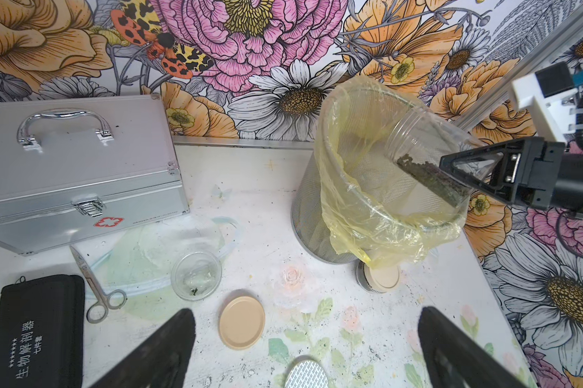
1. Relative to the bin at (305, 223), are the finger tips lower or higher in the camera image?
lower
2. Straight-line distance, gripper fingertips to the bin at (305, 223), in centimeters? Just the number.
38.1
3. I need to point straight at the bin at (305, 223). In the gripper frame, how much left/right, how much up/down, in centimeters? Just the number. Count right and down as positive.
(-0.9, 18.2)
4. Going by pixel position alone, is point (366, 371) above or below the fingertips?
below
